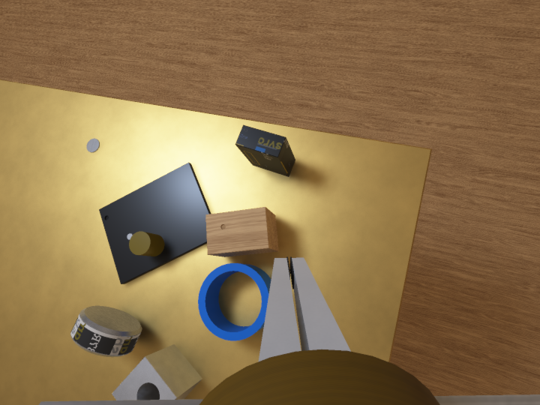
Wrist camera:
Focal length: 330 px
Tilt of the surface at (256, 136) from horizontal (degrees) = 0
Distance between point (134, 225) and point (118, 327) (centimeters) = 15
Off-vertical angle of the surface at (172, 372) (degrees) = 0
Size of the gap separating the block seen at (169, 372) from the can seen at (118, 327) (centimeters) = 3
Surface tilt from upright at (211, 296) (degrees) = 0
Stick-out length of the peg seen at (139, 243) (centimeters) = 4
